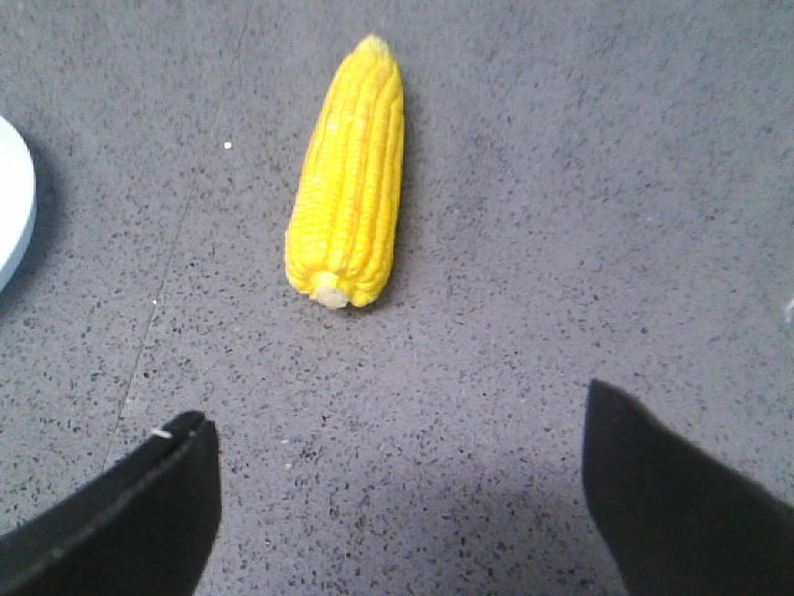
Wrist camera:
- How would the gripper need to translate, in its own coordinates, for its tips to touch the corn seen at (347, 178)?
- Left by 1.0 inches, then up by 0.7 inches, then forward by 7.3 inches
